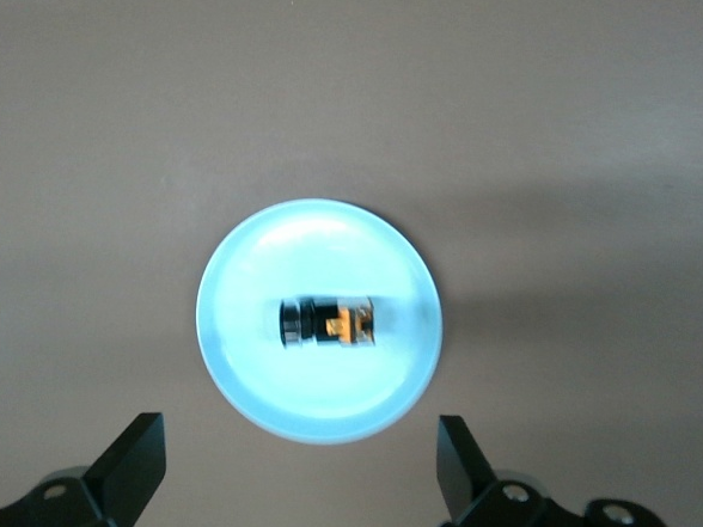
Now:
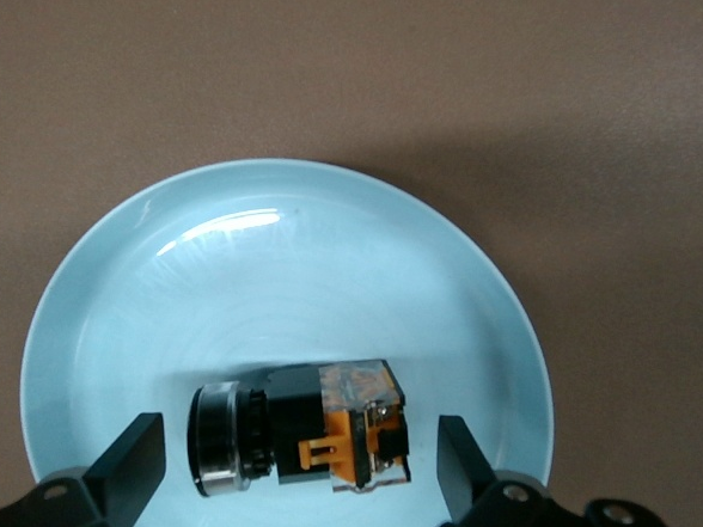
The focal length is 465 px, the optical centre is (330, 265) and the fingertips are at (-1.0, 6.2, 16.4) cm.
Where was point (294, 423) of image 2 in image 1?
[325, 314]
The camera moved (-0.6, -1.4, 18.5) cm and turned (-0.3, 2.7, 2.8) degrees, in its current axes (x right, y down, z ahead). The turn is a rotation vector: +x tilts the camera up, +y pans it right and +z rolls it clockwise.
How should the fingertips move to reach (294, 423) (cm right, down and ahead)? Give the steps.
Match in image 1: (325, 314)
Lens distortion: small
Without the rotation = (325, 314) rotated by (0.3, -2.7, -2.8) degrees = (305, 312)
Disparity in y = 312 - 423 = -111 px
Pixels from centre = 312 - 265 = 47 px
Depth = (focal length * move down - pixels from centre * move ahead) / disparity = (465 * (-1.4) - 47 * 18.5) / (-111) = (-651 - 869.5) / (-111) = -1520.5 / (-111) = 13.7 cm
Right of the camera = (x - centre x) * depth / focal length = (294 - 330) * 13.7 / 465 = -1.1 cm
Down from the camera = (y - centre y) * depth / focal length = (423 - 265) * 13.7 / 465 = 4.7 cm
From the fingertips = (right, down, depth) - fingertips = (-1.1, 4.7, 13.7) - (-1.0, 6.2, 16.4) = (-0.1, -1.5, -2.7) cm
If I closed now, would that point be between the fingertips? maybe
